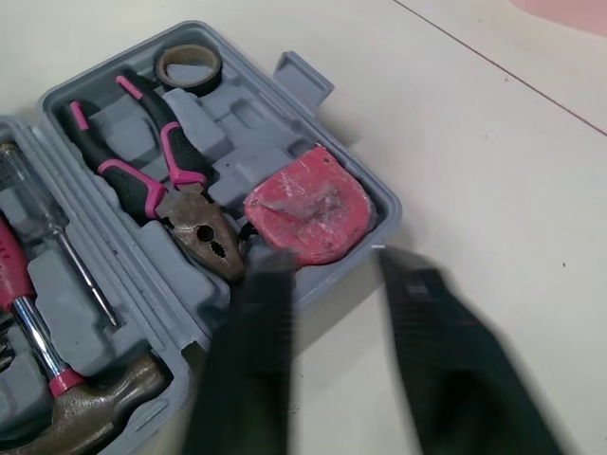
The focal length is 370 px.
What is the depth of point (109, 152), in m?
0.211
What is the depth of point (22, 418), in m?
0.155
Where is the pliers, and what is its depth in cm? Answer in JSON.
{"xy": [196, 222], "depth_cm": 18.9}
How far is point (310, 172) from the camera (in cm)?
19.8
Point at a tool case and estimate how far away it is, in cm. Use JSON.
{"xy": [256, 122], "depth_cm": 22.6}
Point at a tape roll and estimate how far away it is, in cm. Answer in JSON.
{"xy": [189, 64], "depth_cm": 24.5}
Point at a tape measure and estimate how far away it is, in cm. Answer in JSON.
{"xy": [309, 213], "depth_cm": 18.7}
